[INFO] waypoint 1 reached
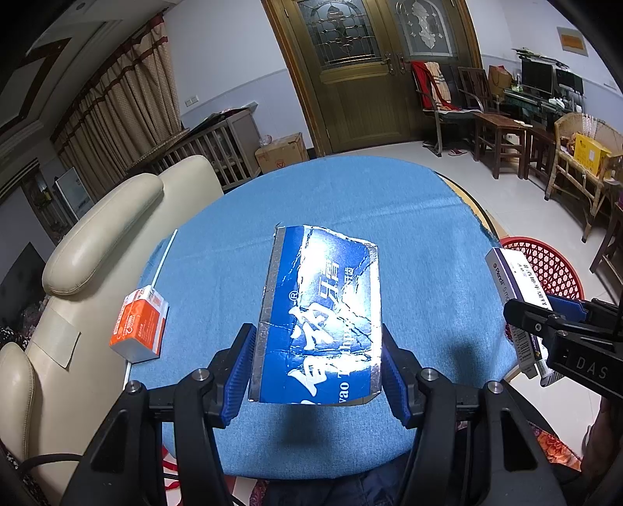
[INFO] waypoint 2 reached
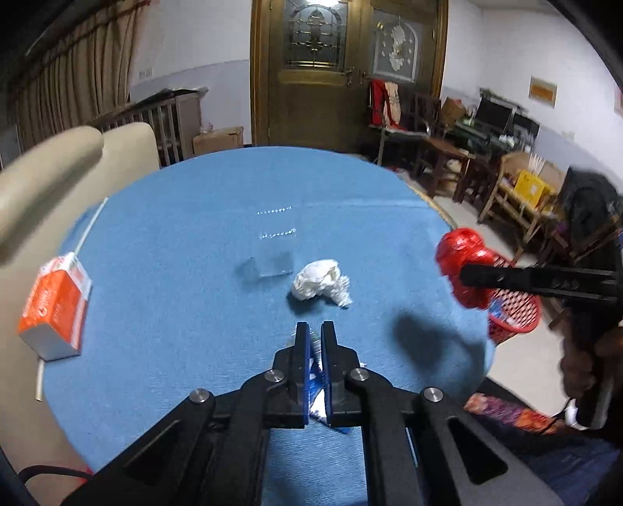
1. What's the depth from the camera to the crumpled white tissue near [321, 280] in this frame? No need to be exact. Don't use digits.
twenty-three centimetres
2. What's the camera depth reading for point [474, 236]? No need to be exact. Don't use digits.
seventeen centimetres
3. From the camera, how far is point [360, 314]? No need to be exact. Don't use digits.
twenty-six centimetres
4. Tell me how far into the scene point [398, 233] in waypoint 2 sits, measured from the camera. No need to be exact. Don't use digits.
thirty-eight centimetres
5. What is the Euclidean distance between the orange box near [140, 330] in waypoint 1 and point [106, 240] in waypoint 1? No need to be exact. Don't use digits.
thirty-three centimetres
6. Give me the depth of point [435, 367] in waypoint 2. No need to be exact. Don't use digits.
twenty-one centimetres
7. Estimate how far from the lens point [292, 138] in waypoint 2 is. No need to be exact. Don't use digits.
two hundred forty-three centimetres
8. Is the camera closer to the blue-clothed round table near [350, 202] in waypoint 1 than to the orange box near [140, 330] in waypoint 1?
no
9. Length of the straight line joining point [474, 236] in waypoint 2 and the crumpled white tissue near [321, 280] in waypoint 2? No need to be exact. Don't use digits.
fifteen centimetres
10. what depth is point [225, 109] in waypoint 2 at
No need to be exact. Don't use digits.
two hundred one centimetres
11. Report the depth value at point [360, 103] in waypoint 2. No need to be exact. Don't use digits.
two hundred eighteen centimetres
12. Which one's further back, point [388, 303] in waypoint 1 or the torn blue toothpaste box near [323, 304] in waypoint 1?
point [388, 303] in waypoint 1
